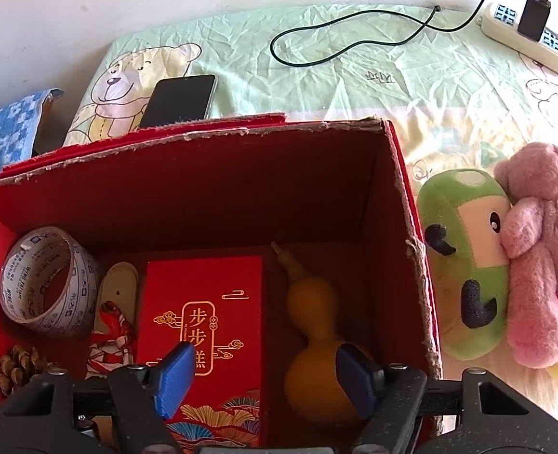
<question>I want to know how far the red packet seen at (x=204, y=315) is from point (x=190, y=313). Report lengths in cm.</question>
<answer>0.9 centimeters.</answer>
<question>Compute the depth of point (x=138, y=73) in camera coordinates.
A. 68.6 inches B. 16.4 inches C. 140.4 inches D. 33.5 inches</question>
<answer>B. 16.4 inches</answer>
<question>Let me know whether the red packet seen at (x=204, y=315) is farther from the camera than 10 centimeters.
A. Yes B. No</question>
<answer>A. Yes</answer>
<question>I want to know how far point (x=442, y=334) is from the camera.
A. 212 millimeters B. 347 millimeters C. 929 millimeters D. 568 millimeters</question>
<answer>A. 212 millimeters</answer>
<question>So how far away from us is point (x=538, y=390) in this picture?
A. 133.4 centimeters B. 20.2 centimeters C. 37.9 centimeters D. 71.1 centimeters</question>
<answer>B. 20.2 centimeters</answer>
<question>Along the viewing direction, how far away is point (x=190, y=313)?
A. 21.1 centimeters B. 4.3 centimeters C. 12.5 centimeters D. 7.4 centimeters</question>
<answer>A. 21.1 centimeters</answer>
